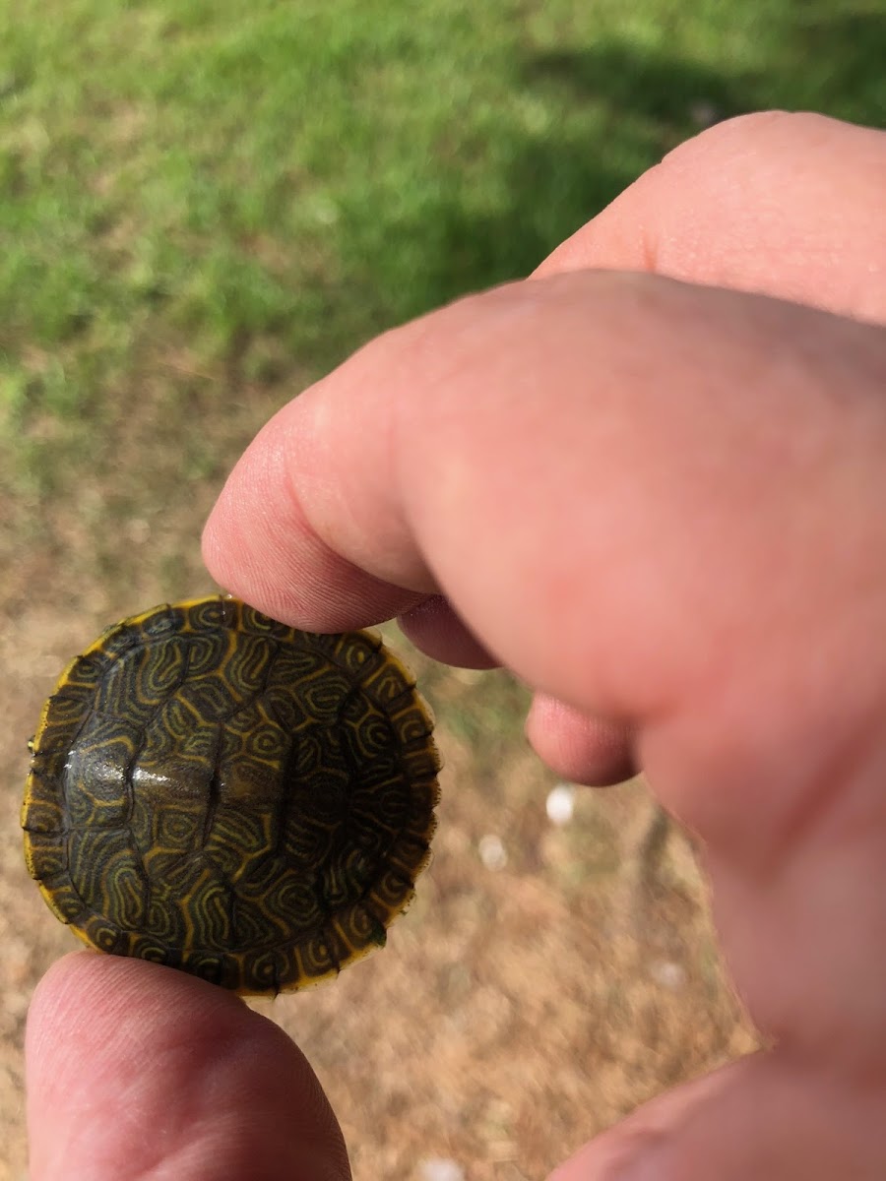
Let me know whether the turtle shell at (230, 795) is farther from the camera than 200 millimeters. No.
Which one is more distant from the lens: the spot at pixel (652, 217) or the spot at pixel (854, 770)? The spot at pixel (652, 217).
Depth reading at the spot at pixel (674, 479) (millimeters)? 57 millimeters.
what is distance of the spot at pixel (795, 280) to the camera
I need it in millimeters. 81 millimeters.
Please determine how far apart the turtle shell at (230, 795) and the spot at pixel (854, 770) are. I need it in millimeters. 52 millimeters.
